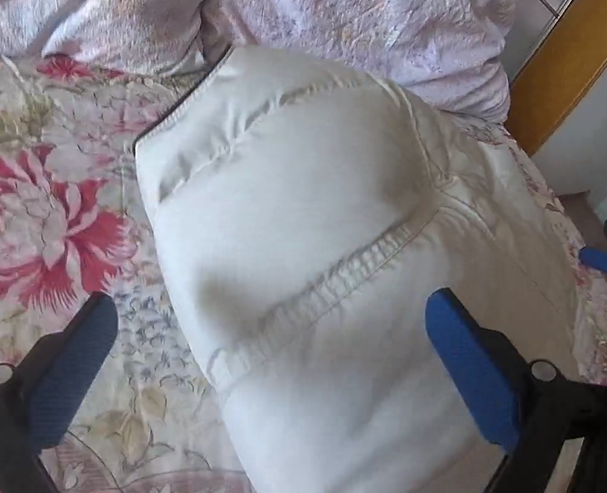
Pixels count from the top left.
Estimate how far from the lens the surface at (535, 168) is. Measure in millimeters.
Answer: Approximately 589 millimeters.
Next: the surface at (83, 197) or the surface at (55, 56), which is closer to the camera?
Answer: The surface at (83, 197).
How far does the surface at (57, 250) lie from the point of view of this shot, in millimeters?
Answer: Approximately 175 millimeters.
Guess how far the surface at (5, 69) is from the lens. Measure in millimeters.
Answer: Approximately 208 millimeters.
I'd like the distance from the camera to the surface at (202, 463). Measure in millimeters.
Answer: Approximately 154 millimeters.
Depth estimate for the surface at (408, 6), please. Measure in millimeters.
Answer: Approximately 350 millimeters.
